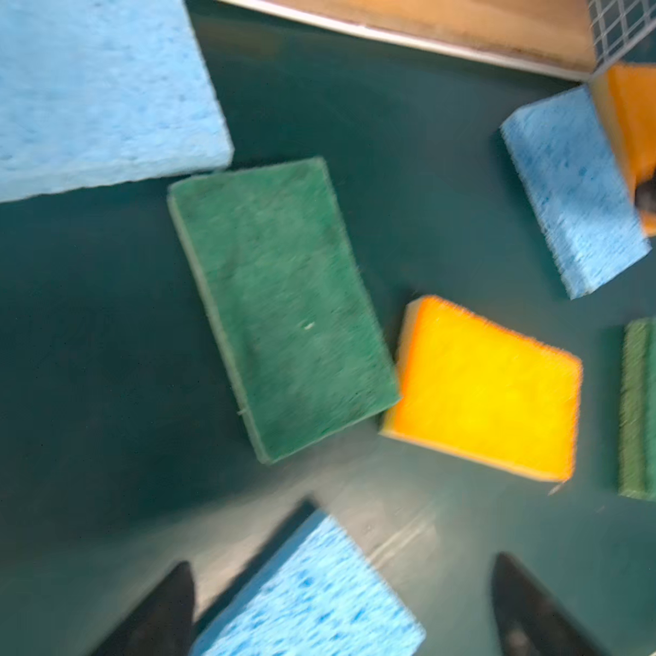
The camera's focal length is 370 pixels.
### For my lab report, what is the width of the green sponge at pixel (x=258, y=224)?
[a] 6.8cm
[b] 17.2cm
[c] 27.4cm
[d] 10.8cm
[a]

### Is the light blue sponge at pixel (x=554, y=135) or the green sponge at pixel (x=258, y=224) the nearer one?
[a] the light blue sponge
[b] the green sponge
[b]

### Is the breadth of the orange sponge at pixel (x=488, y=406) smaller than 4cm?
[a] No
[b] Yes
[a]

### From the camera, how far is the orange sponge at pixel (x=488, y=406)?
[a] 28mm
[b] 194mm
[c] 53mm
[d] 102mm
[b]

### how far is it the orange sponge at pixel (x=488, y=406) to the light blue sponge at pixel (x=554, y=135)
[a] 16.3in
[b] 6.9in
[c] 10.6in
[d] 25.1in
[b]

